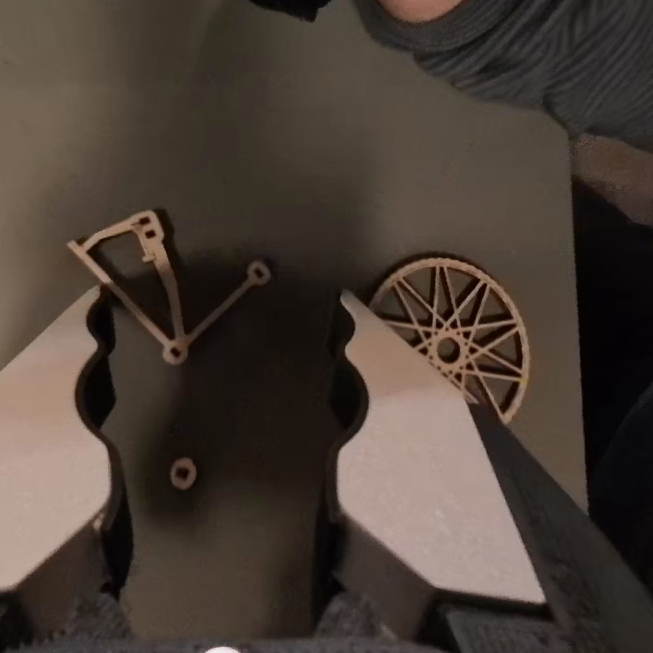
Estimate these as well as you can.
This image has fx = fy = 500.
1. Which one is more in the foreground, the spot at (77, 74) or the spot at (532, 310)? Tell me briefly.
That would be the spot at (77, 74).
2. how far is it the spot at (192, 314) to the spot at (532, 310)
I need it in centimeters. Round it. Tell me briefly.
The distance is about 13cm.
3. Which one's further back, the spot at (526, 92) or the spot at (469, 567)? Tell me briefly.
the spot at (526, 92)
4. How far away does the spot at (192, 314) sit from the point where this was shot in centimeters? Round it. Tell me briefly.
Looks like 15cm.
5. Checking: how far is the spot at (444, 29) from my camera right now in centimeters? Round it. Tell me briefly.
Looks like 18cm.
